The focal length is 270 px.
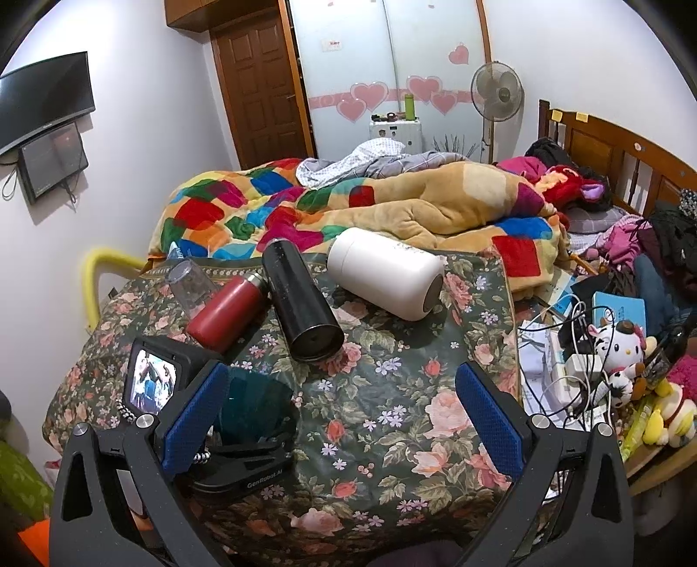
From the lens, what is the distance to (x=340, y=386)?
0.274m

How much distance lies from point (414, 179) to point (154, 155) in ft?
5.877

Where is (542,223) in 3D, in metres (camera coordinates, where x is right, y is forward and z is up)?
(0.518, 0.532, 0.167)

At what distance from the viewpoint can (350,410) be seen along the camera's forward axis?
0.252 meters

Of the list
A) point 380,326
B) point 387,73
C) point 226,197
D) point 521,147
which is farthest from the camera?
point 387,73

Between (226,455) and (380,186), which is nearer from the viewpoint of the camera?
(226,455)

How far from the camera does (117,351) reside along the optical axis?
0.384 meters

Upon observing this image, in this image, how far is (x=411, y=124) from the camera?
1472 mm

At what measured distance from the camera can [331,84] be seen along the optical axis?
1604mm

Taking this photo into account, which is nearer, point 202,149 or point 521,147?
point 521,147

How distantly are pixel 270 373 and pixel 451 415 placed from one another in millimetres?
204

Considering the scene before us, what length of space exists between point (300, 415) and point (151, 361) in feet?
0.544

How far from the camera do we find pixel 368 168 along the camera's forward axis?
31.58 inches

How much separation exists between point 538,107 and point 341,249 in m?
1.739

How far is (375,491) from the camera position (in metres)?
0.188

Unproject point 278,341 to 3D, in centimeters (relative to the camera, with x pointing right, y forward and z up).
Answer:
(-7.8, 33.1, -6.7)

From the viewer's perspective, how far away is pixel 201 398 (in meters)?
0.087
